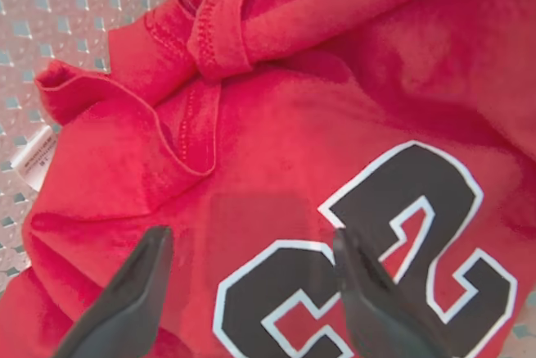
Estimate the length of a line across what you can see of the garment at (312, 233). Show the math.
Real span ≈ 18.5 cm
Opposite edges: (51, 168), (530, 288)
Span in the image = √((530 − 51)² + (288 − 168)²) = 494 px
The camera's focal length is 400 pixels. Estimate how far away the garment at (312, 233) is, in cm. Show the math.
Distance from the camera = focal length × real span / span in the image = 400 × 18.5 / 494 = 15.0 cm
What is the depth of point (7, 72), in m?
0.146
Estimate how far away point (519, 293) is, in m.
0.138
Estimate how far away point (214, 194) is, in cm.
15.0
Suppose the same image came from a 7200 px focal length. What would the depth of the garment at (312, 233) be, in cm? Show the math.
Distance from the camera = focal length × real span / span in the image = 7200 × 18.5 / 494 = 269.6 cm
